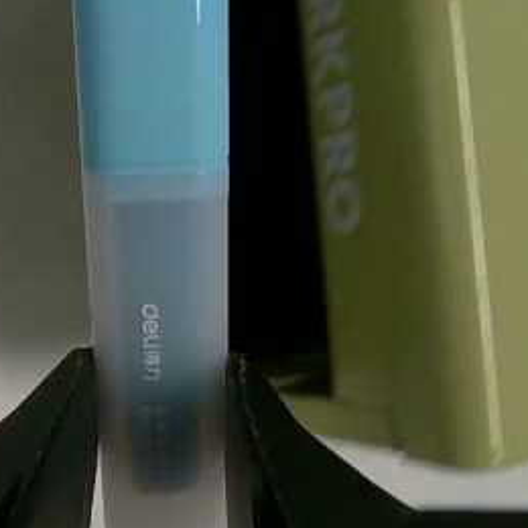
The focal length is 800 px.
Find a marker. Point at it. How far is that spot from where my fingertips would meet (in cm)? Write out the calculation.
Where the fingertips would meet: at (163, 373), depth: about 14.9 cm
Marker: at (151, 151), depth: about 12.3 cm
Ahead = object depth - fingertip depth = 12.3 - 14.9 = -2.6 cm
Right of the fingertips: about -0.1 cm
Down from the fingertips: about -3.7 cm
Distance = sqrt(ahead^2 + right^2 + down^2) = sqrt((-2.6)^2 + (-0.1)^2 + (-3.7)^2) = 4.5 cm
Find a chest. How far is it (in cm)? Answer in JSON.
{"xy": [522, 130], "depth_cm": 24.3}
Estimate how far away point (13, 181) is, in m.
0.375
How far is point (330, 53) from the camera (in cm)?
26.7
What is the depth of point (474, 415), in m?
0.231
